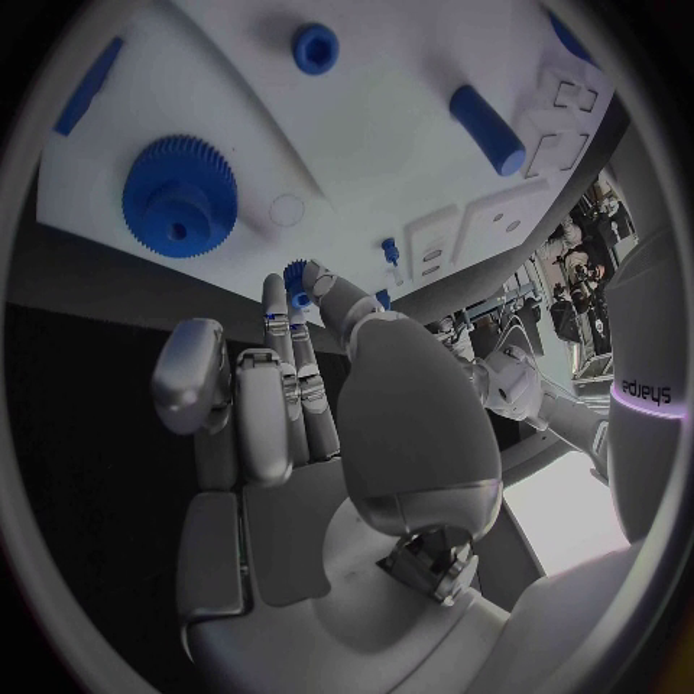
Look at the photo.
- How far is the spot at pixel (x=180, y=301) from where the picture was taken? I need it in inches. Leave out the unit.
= 5.7
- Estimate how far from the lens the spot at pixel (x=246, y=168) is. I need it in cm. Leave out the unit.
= 7.4
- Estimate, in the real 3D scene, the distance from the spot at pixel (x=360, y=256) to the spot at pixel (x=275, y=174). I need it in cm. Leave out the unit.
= 11.0
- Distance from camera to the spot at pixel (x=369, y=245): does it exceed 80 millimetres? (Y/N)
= Y.
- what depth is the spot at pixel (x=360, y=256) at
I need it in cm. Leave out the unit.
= 18.0
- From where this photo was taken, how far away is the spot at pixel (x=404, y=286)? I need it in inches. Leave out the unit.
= 11.1
